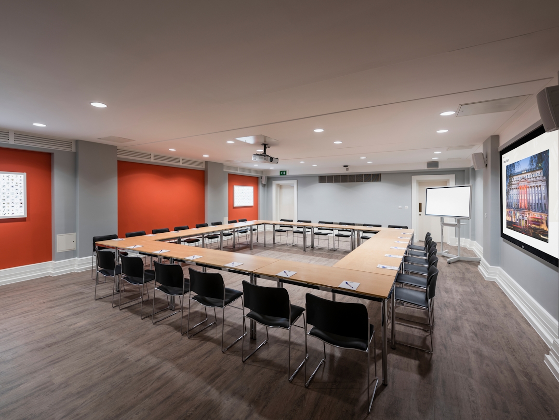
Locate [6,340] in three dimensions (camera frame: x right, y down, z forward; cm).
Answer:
(-303, 144, 281)

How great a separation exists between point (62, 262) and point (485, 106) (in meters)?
7.60

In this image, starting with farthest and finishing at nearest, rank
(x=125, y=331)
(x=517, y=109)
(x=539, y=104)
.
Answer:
(x=517, y=109)
(x=125, y=331)
(x=539, y=104)

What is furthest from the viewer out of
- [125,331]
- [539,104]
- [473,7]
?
[125,331]

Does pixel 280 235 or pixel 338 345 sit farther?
pixel 280 235

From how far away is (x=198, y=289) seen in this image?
2998mm

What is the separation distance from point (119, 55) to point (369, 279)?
9.85 feet

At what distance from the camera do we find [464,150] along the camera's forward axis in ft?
22.6

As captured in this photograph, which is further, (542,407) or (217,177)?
(217,177)

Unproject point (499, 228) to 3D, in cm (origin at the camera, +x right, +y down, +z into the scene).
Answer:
(399, 34, 522)

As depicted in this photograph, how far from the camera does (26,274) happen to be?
4879 millimetres

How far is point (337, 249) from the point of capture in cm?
828

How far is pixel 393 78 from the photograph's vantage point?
270cm

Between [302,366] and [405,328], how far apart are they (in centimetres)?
158

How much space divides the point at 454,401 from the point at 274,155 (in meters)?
6.28

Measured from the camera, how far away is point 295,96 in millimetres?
3137

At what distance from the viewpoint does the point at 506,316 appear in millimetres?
3762

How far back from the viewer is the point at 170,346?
2.82 metres

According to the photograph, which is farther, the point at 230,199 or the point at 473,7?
the point at 230,199

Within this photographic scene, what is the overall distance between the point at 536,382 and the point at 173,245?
454cm

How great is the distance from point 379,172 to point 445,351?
26.0 ft

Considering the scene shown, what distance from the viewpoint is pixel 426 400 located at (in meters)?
2.16

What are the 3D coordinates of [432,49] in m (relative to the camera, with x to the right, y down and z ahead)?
(1.18, -1.24, 2.18)
